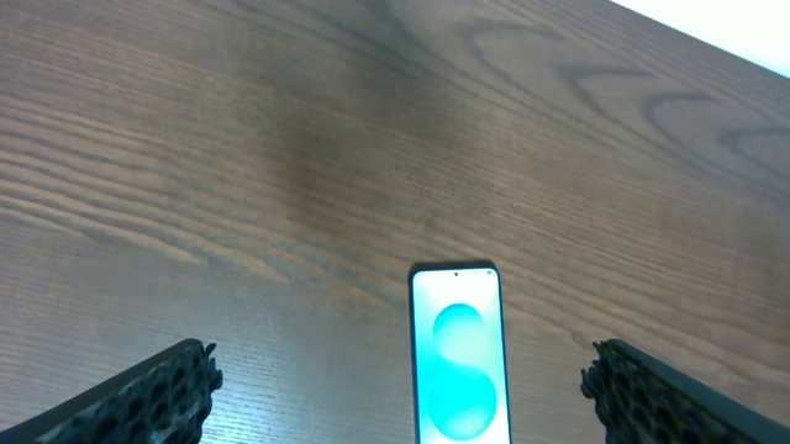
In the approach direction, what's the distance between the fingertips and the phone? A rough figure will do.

6 inches

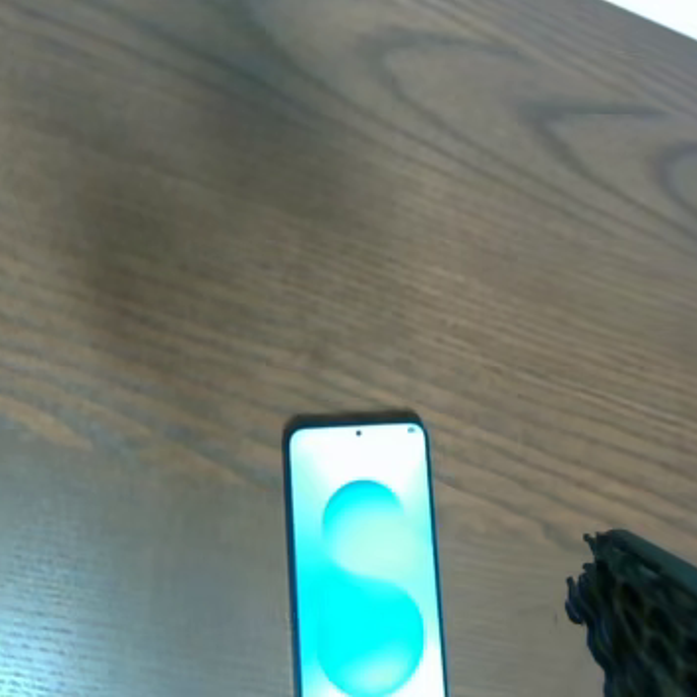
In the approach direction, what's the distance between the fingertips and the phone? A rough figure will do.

6 inches

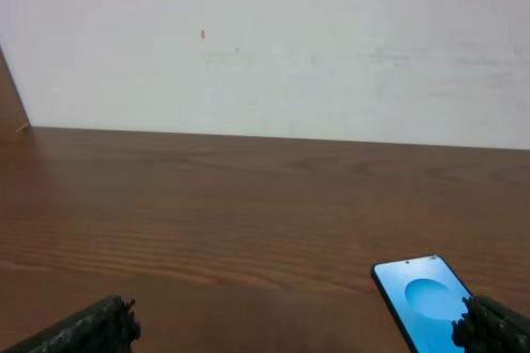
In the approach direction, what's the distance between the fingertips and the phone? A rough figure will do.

7 inches

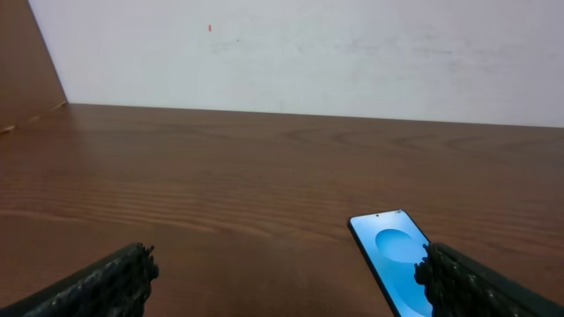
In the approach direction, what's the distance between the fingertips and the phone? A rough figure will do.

7 inches

